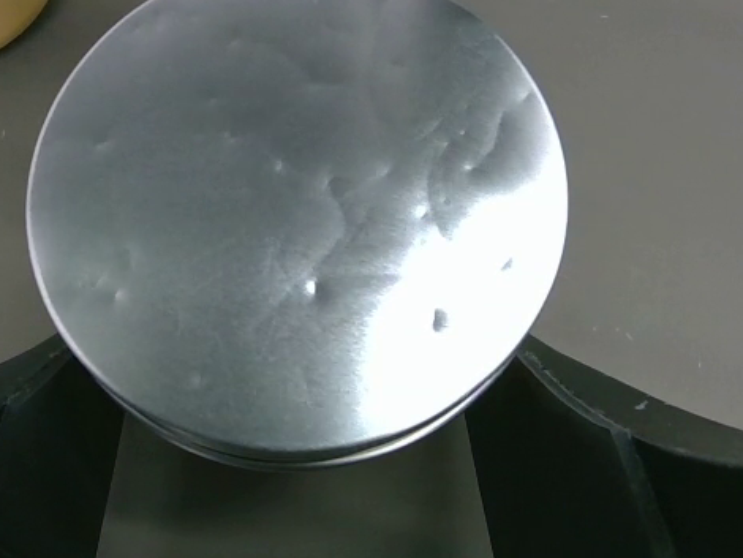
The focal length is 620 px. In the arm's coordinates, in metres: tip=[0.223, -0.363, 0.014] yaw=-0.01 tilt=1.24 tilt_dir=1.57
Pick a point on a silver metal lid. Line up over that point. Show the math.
Silver metal lid: at (297, 196)
Going straight down, the gripper lands at: (293, 317)
Gap right in the image ≈ 0.003 m
Gap up in the image ≈ 0.002 m
Image right, in the arm's axes = (cos(yaw), sin(yaw)) = (cos(-0.01), sin(-0.01)) = (1.000, -0.010)
Image up, in the arm's axes = (-sin(yaw), cos(yaw)) = (0.010, 1.000)
Move = gap right × image right + gap up × image up = 0.003 × (1.000, -0.010) + 0.002 × (0.010, 1.000) = (0.003, 0.002) m
Target = tip + move = (0.223, -0.363) + (0.003, 0.002) = (0.226, -0.361) m
Distance to move = √(0.003² + 0.002²) = 0.004 m
Lined up already (within 0.02 m)? 0.004 < 0.02, so yes
